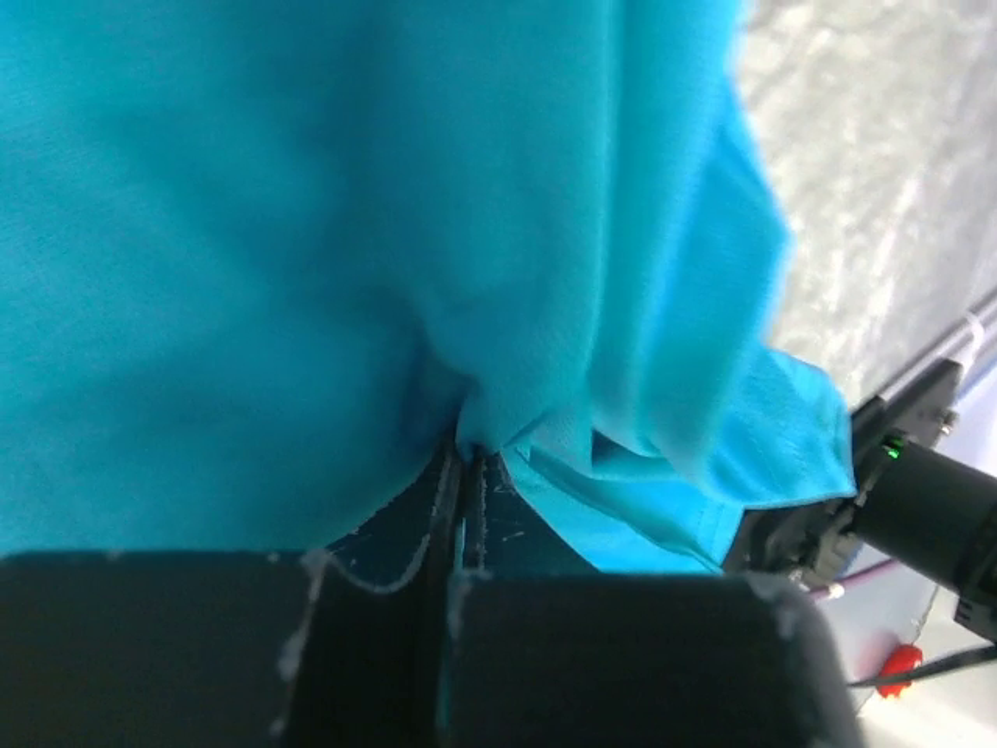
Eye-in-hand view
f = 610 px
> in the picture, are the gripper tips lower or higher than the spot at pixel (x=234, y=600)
Higher.
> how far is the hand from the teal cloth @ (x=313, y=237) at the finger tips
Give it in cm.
6.2 centimetres.
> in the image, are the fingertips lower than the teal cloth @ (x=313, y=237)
Yes.
